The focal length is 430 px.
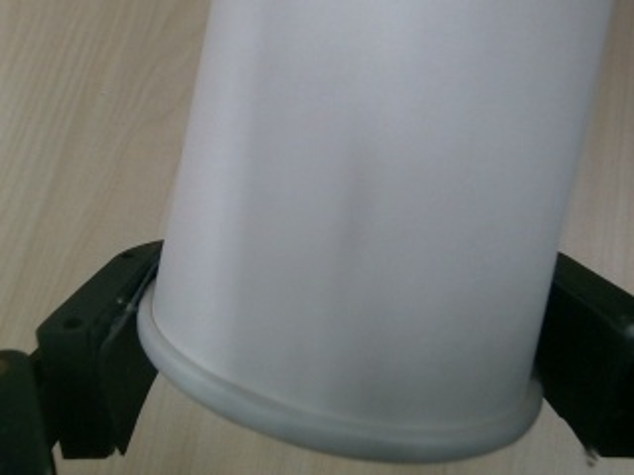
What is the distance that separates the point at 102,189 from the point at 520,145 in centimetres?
19.9

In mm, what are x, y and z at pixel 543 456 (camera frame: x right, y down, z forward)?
(95, 92, 184)

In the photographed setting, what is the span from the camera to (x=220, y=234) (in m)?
0.063

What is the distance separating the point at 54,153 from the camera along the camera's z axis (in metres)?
0.210

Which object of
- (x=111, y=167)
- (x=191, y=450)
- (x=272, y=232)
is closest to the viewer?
(x=272, y=232)

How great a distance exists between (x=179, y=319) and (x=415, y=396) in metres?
0.038

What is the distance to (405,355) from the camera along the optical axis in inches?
2.43

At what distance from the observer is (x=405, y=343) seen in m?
0.061

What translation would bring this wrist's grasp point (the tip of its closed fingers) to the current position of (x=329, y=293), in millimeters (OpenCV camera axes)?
(-2, 0, -54)

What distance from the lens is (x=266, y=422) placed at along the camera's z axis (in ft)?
0.199

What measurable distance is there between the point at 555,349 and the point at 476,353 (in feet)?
0.076

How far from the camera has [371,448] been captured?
2.40 inches

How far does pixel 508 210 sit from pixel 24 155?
0.233m

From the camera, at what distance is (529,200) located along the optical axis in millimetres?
63

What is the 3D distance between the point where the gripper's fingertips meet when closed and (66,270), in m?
0.149

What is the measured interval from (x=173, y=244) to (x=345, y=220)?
3.0 cm

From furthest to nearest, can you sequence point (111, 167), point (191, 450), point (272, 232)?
point (111, 167), point (191, 450), point (272, 232)

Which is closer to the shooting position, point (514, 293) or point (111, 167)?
point (514, 293)

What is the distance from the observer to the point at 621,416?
6.9 centimetres

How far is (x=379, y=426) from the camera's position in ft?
0.203

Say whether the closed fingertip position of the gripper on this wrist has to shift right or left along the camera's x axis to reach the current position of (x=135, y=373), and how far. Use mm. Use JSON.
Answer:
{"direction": "left", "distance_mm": 37}

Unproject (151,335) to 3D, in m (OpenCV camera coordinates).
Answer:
(-0.028, 0.016, 0.071)

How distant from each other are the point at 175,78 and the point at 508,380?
0.212 m

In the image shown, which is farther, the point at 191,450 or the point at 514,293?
the point at 191,450

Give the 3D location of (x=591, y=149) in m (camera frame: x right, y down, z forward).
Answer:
(0.129, -0.041, 0.208)

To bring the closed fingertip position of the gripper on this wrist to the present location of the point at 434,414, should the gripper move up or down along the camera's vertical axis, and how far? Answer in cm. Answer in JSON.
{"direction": "down", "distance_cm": 1.9}

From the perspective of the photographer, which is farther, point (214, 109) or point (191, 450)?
point (191, 450)
